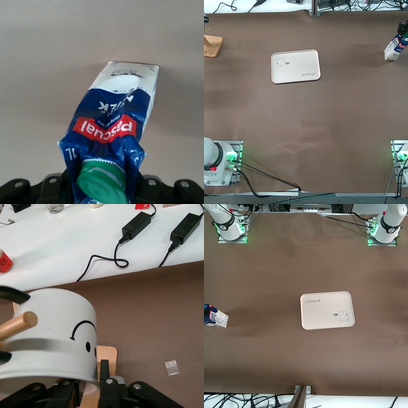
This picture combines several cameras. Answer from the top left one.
From the look of it, the green screw cap at x=102, y=188 is 10.3 cm from the camera.
From the blue printed panel at x=105, y=126 to the green screw cap at x=102, y=188 it is 3.9 cm.
In camera coordinates, the blue printed panel at x=105, y=126 has a depth of 12.7 cm.
The breadth of the green screw cap at x=102, y=188 is about 2.7 cm.
